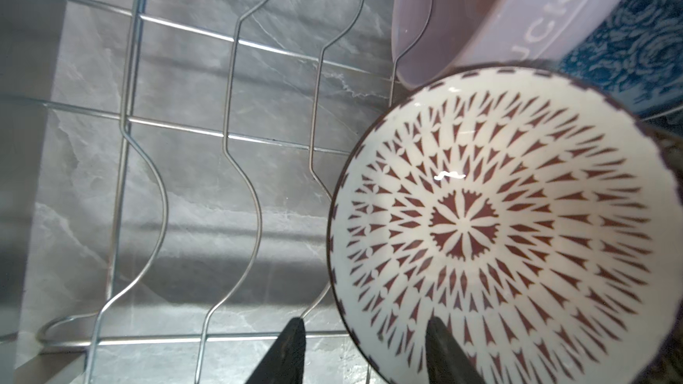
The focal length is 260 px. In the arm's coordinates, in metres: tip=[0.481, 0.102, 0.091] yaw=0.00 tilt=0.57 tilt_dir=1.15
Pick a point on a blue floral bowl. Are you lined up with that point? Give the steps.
Blue floral bowl: pixel (669, 35)
Where the gripper would land: (364, 325)
Error right in the image ≈ 0.161 m
Error up in the image ≈ 0.126 m
Image right, in the arm's axes = (cos(yaw), sin(yaw)) = (cos(0.00), sin(0.00)) = (1.000, 0.000)
Image up, in the arm's axes = (-sin(yaw), cos(yaw)) = (0.000, 1.000)
Move = error right · image right + error up · image up = 0.161 · (1.000, 0.000) + 0.126 · (0.000, 1.000) = (0.161, 0.126) m
Target = tip + move = (0.481, 0.102) + (0.161, 0.126) = (0.642, 0.228) m
Length of the move = √(0.161² + 0.126²) = 0.204 m
Lined up (within 0.02 m)? 0.204 ≥ 0.02, so no
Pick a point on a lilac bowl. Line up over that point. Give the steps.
Lilac bowl: pixel (506, 14)
Where the gripper would land: (364, 325)
Error right in the image ≈ 0.031 m
Error up in the image ≈ 0.095 m
Image right, in the arm's axes = (cos(yaw), sin(yaw)) = (cos(0.00), sin(0.00)) = (1.000, 0.000)
Image up, in the arm's axes = (-sin(yaw), cos(yaw)) = (0.000, 1.000)
Move = error right · image right + error up · image up = 0.031 · (1.000, 0.000) + 0.095 · (0.000, 1.000) = (0.031, 0.095) m
Target = tip + move = (0.481, 0.102) + (0.031, 0.095) = (0.512, 0.197) m
Length of the move = √(0.031² + 0.095²) = 0.100 m
Lined up before the move (within 0.02 m)? 0.100 ≥ 0.02, so no
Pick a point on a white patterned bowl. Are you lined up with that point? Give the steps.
White patterned bowl: pixel (506, 238)
Where the gripper would land: (364, 325)
Error right in the image ≈ 0.072 m
Error up in the image ≈ 0.029 m
Image right, in the arm's axes = (cos(yaw), sin(yaw)) = (cos(0.00), sin(0.00)) = (1.000, 0.000)
Image up, in the arm's axes = (-sin(yaw), cos(yaw)) = (0.000, 1.000)
Move = error right · image right + error up · image up = 0.072 · (1.000, 0.000) + 0.029 · (0.000, 1.000) = (0.072, 0.029) m
Target = tip + move = (0.481, 0.102) + (0.072, 0.029) = (0.553, 0.131) m
Length of the move = √(0.072² + 0.029²) = 0.078 m
Lined up (within 0.02 m)? 0.078 ≥ 0.02, so no
